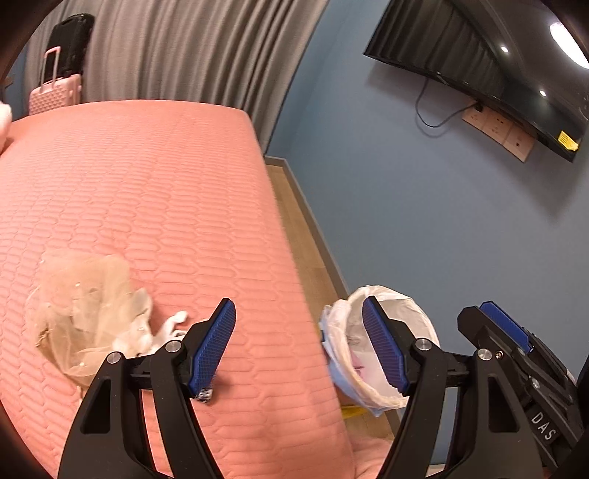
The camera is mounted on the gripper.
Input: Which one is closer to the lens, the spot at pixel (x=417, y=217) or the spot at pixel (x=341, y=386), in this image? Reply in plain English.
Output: the spot at pixel (x=341, y=386)
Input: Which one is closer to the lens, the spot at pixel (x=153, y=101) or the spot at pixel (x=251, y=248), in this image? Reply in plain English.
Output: the spot at pixel (x=251, y=248)
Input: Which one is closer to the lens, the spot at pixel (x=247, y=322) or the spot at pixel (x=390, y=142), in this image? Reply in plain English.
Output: the spot at pixel (x=247, y=322)
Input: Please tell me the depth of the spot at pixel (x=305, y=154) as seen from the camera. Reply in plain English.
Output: 1.421 meters or so.
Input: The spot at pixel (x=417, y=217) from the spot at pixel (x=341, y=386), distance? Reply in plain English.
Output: Straight line: 0.605 meters.
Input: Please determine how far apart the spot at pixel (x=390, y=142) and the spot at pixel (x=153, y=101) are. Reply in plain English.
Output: It comes to 1.133 meters.
